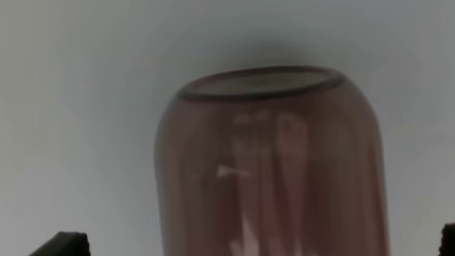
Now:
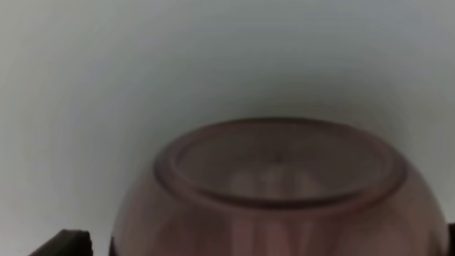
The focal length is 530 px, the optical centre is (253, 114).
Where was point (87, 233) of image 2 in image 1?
on the gripper
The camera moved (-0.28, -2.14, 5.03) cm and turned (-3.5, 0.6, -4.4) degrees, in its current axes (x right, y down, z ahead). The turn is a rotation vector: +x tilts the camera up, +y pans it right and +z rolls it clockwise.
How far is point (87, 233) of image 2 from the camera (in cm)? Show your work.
Match in image 1: it moves with the camera, so can't triangulate
Estimated depth: about 11.5 cm
